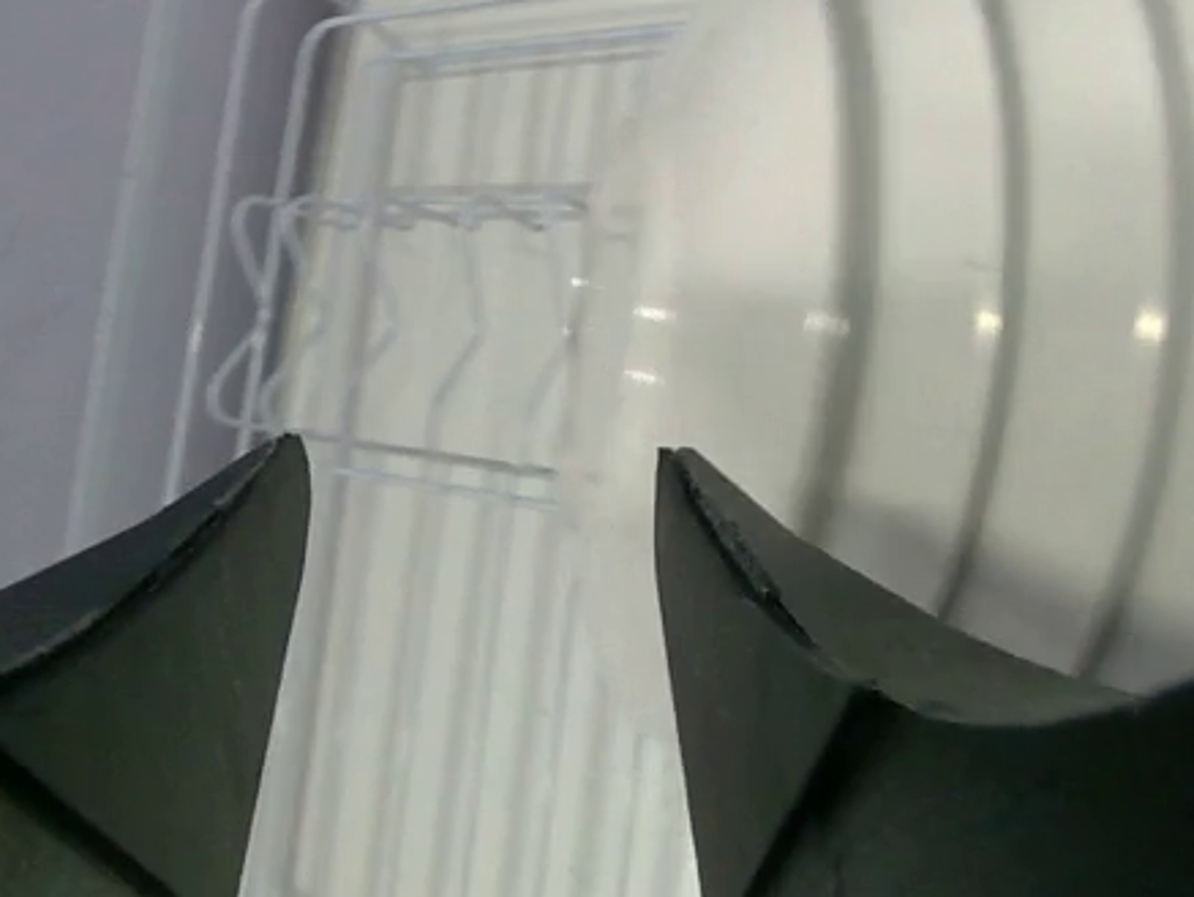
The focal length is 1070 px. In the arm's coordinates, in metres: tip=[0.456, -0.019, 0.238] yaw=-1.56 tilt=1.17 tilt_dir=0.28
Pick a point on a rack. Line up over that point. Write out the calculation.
Rack: at (502, 772)
Spot straight below the gripper: (883, 522)
Error right in the picture ≈ -0.145 m
Error up in the picture ≈ -0.089 m
Picture right, in the arm's axes = (cos(yaw), sin(yaw)) = (cos(-1.56), sin(-1.56)) = (0.011, -1.000)
Picture up, in the arm's axes = (-sin(yaw), cos(yaw)) = (1.000, 0.011)
Move = error right × picture right + error up × picture up = -0.145 × (0.011, -1.000) + (-0.089) × (1.000, 0.011) = (-0.091, 0.144) m
New position = tip + move = (0.456, -0.019) + (-0.091, 0.144) = (0.365, 0.125) m
Distance to move = √((-0.091)² + 0.144²) = 0.170 m
Already lined up (within 0.02 m)? 0.170 ≥ 0.02, so no
